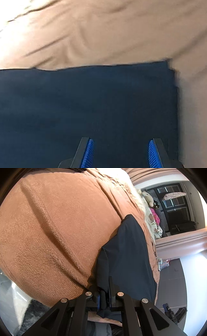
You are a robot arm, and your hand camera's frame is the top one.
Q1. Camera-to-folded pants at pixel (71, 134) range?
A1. Around 258 mm.

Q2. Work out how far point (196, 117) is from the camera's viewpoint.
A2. Around 229 mm.

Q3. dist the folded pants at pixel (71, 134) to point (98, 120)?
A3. About 40 mm, straight-line.

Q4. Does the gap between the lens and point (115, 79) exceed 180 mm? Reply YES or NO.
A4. YES.

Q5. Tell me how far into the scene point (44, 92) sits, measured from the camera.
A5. About 332 mm.

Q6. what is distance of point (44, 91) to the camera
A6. It's 333 mm away.

